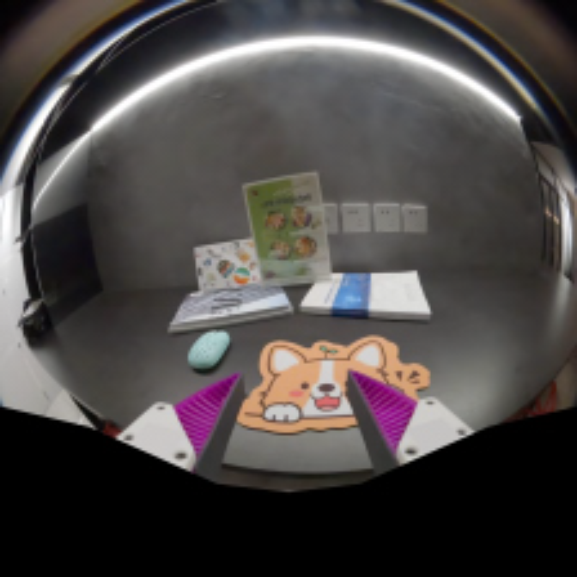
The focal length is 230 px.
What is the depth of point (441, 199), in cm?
58.4
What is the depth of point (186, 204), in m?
0.691
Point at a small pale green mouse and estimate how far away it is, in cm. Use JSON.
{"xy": [209, 349], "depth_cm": 36.8}
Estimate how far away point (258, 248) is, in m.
0.644
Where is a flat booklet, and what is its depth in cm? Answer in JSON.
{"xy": [227, 310], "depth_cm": 53.8}
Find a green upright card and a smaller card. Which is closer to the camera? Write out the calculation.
Green upright card: pixel (287, 230), depth ≈ 61.6 cm
Smaller card: pixel (227, 264), depth ≈ 70.4 cm
Compare the depths: 61.6 < 70.4
Closer: green upright card
